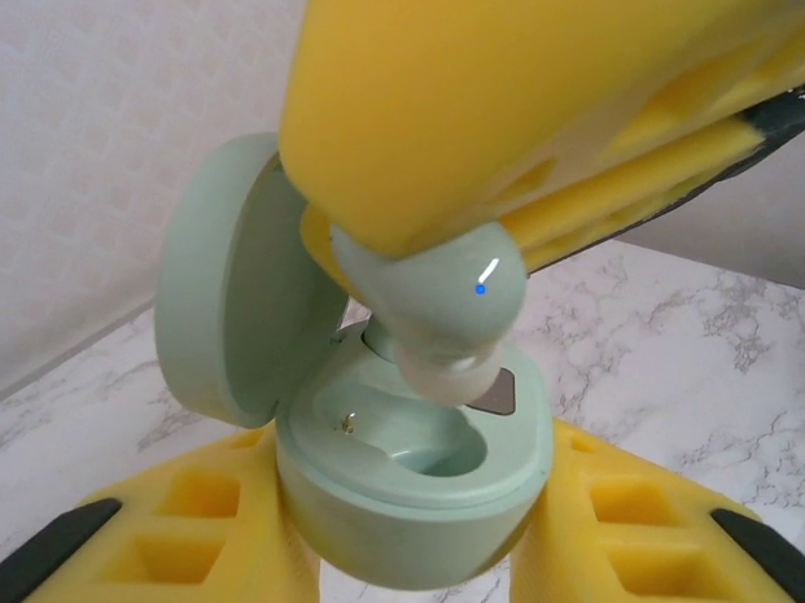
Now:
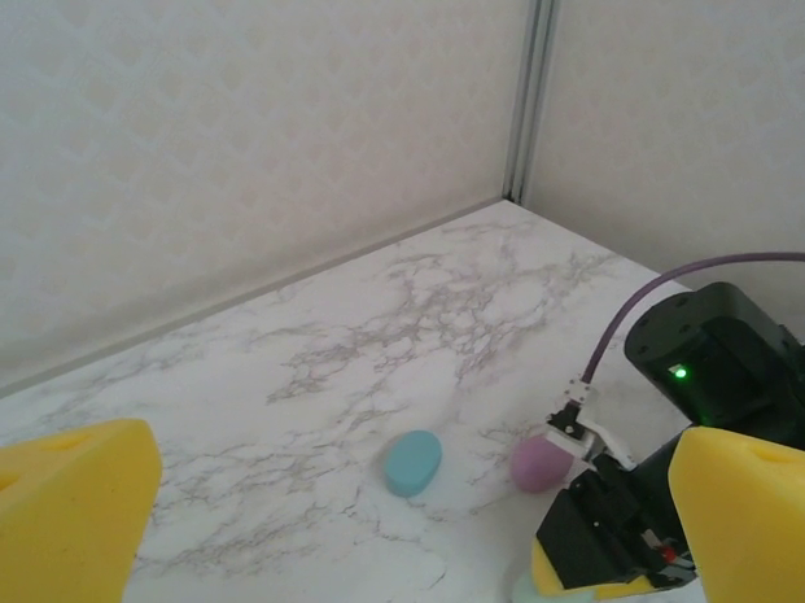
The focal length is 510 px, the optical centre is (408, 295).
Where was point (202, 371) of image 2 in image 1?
[52, 437]
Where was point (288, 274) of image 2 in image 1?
[140, 301]
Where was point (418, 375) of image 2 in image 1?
hidden
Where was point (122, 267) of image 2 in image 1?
out of view
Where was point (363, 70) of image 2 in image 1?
[168, 58]
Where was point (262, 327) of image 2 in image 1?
[118, 367]
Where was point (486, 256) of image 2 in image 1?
hidden
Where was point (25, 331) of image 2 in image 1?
out of view
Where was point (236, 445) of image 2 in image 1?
hidden
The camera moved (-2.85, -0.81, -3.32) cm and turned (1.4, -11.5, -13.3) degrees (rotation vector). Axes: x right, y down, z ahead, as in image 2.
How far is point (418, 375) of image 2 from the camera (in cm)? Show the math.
In image 1: hidden, so can't triangulate
Depth ≈ 55.6 cm
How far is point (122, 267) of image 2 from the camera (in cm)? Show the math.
In image 1: out of view, so can't triangulate
Depth ≈ 55.5 cm
